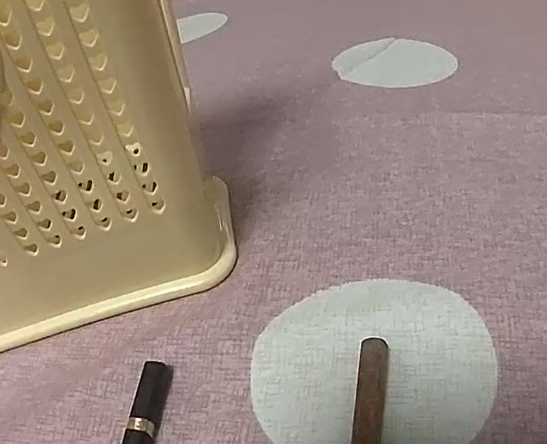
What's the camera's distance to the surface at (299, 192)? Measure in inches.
8.1 inches
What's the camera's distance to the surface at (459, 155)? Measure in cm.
20.6 centimetres
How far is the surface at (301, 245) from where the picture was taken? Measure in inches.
7.2 inches
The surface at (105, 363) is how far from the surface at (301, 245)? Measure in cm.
7.8 centimetres
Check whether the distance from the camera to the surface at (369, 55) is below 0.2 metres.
no
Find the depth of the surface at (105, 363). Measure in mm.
161 millimetres
